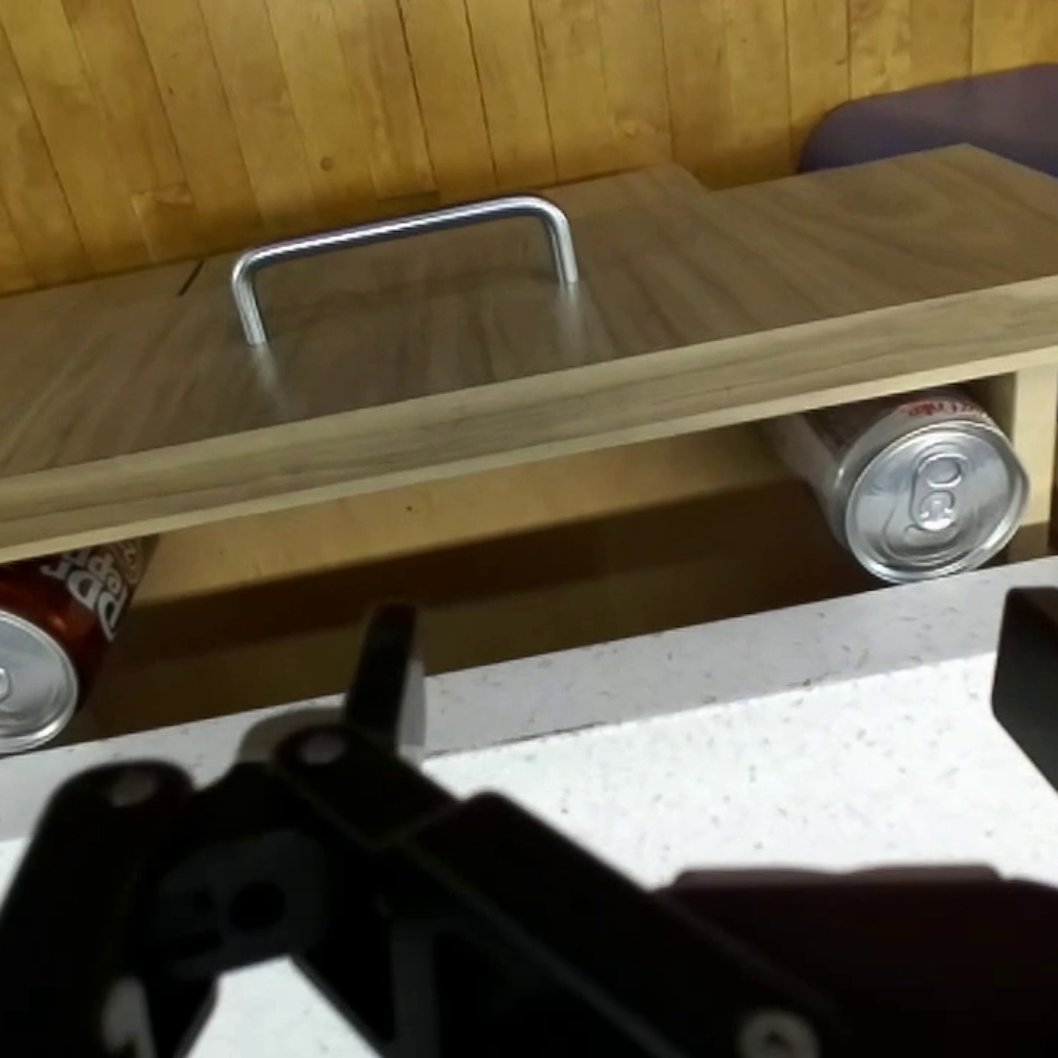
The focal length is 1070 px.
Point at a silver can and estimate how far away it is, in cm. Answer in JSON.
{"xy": [907, 465], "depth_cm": 30.6}
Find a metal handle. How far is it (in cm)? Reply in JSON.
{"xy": [522, 203], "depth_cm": 32.8}
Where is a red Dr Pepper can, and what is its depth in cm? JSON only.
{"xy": [6, 634], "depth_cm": 31.0}
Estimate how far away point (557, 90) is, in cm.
100.1
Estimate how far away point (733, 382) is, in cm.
28.5
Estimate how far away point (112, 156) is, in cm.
99.5
